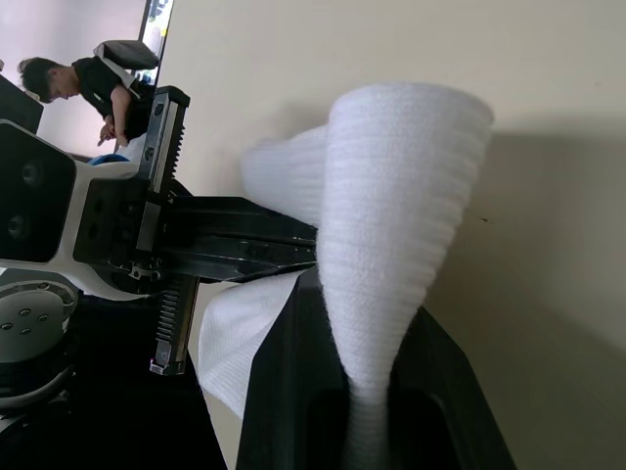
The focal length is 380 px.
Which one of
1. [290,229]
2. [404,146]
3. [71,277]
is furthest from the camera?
[71,277]

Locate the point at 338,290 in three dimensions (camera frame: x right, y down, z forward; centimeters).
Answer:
(0.4, 0.9, 6.2)

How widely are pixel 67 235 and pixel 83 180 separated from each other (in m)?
0.02

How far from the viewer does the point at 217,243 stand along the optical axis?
0.470 ft

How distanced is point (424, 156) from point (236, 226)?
0.09 metres

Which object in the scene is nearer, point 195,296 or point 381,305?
point 381,305

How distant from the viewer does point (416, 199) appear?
0.189ft

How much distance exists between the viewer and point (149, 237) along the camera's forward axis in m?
0.15

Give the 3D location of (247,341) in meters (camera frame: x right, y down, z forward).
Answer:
(-0.019, 0.032, 0.115)

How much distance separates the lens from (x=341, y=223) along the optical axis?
0.06m

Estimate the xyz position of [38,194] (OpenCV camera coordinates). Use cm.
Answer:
(-9.4, -1.4, 13.1)

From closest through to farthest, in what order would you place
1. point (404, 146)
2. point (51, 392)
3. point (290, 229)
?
point (404, 146)
point (290, 229)
point (51, 392)

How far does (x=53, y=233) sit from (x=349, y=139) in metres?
0.13

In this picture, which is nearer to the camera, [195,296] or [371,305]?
[371,305]

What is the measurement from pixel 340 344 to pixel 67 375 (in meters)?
0.30

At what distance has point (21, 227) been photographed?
0.13 meters

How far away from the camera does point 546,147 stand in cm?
8.0

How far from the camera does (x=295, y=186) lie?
0.11 meters

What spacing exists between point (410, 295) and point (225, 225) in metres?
0.10

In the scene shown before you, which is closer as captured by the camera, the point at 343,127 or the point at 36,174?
the point at 343,127

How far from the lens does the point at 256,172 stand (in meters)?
0.12

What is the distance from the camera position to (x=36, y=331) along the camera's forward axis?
0.24 m
